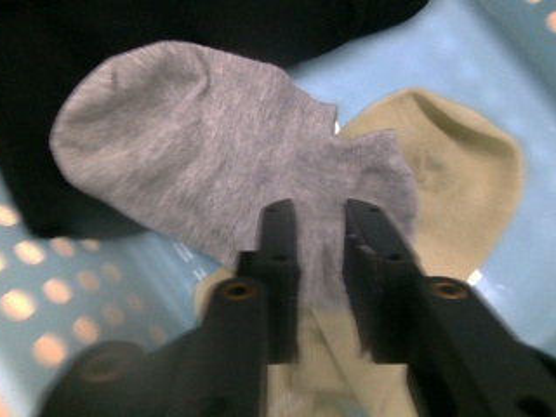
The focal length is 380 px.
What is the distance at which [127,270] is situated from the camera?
0.525 feet

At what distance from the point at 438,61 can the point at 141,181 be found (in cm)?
13.5

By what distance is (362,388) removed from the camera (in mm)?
139

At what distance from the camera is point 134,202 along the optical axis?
5.99 inches

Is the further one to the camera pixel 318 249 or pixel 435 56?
pixel 435 56

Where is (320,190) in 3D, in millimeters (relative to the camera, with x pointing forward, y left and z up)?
(139, -16, 7)

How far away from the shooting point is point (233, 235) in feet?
0.507

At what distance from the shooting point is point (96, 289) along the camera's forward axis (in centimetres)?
13.6

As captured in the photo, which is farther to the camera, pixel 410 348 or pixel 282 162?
pixel 282 162

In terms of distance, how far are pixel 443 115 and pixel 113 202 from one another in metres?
0.136

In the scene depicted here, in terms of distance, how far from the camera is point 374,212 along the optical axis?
101 mm

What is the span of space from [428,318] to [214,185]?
0.109 meters

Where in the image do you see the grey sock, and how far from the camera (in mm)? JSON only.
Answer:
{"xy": [205, 148], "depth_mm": 158}

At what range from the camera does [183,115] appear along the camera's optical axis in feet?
0.517

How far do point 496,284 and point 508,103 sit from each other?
78 mm

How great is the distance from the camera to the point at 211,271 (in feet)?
0.548

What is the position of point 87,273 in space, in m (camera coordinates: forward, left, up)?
(0.138, 0.069, -0.024)

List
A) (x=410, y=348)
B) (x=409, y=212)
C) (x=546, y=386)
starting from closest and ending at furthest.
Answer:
1. (x=546, y=386)
2. (x=410, y=348)
3. (x=409, y=212)

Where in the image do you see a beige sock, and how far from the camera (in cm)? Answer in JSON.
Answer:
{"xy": [449, 174], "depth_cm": 15.3}

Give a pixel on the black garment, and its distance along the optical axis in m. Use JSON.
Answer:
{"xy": [6, 131], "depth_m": 0.141}
